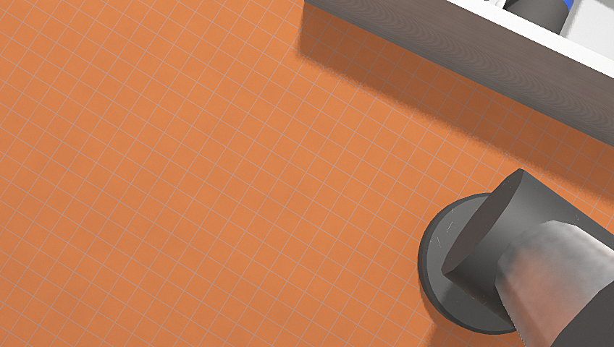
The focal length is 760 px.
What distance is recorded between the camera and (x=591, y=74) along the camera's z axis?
0.655 meters

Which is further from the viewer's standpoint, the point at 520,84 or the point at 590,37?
the point at 590,37

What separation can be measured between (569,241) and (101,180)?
49.0 cm

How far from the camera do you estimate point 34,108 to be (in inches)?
31.51

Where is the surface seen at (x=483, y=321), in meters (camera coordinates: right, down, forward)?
(0.173, 0.145, 0.751)

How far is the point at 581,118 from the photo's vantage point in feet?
2.533

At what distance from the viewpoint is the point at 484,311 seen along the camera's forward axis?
75.2 cm

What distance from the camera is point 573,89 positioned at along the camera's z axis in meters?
0.706

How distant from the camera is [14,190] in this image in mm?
790

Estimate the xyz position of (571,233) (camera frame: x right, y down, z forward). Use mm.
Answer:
(178, 40, 513)

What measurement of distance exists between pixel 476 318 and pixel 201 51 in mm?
393

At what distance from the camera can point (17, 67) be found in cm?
80.5

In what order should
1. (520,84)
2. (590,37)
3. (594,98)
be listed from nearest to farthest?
(594,98) < (520,84) < (590,37)

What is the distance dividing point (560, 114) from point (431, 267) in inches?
8.24

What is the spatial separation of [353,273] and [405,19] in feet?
0.859

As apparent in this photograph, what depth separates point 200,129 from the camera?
2.630ft

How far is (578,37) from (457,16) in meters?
0.218

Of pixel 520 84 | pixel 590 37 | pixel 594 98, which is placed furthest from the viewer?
pixel 590 37

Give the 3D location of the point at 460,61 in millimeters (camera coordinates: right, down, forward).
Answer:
(155, -114, 773)

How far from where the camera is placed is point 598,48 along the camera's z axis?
817 millimetres

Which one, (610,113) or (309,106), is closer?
(610,113)

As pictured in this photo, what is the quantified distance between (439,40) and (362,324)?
0.297 m
